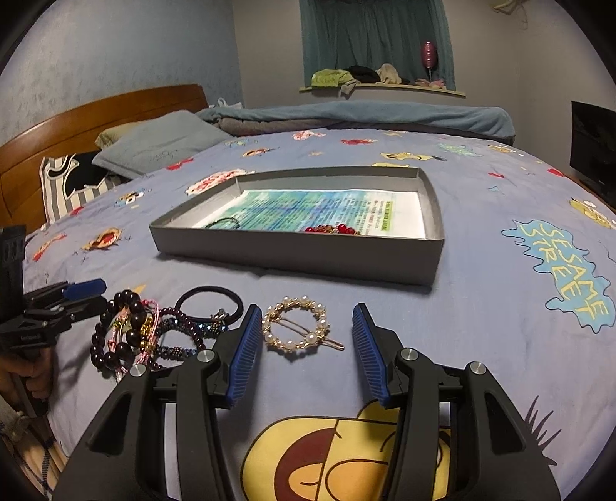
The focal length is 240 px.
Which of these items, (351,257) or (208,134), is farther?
(208,134)

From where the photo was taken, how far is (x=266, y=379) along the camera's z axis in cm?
11.2

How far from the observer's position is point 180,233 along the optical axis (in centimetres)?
20.8

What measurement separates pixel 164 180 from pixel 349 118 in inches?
35.32

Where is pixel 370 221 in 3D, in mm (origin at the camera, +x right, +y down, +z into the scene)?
(67, -33, 237)

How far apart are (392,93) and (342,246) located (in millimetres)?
2337

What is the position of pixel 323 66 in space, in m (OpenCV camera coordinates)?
(0.201, -1.982, 1.953)

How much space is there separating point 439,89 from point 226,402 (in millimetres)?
2542

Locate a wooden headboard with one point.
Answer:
[96, 120]

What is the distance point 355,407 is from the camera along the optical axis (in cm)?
9.5

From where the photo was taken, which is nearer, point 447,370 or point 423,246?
point 447,370

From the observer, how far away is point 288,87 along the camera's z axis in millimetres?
1990

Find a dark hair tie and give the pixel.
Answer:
[223, 222]

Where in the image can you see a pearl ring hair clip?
(298, 328)

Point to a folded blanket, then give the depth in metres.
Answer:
(366, 114), 1.002 metres

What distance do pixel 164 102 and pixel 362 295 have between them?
1801 mm

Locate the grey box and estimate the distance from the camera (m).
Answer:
(304, 253), 0.165 m

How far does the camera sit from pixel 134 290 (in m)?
0.193

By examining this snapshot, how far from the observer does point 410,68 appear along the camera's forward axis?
1917 millimetres

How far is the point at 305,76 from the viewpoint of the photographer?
1.874m

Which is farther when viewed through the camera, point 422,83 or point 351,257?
point 422,83

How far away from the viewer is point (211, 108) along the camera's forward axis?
4.141ft
